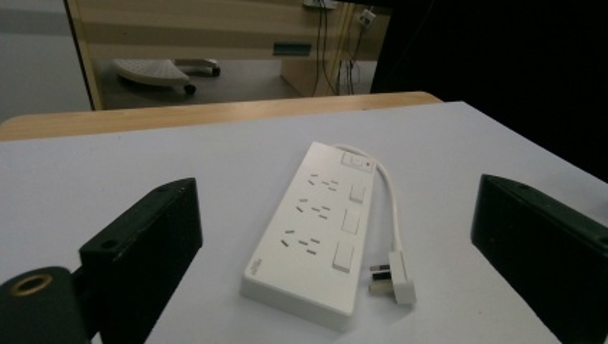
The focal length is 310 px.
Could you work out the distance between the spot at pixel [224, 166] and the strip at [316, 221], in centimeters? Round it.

14 cm

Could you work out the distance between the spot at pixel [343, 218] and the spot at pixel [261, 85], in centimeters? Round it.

192 cm

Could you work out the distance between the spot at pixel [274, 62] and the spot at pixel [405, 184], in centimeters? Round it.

229 cm

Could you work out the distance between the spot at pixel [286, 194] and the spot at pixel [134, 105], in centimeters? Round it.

160 cm

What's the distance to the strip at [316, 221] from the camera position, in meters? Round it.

0.29 m

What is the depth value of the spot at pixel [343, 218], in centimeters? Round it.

30 cm

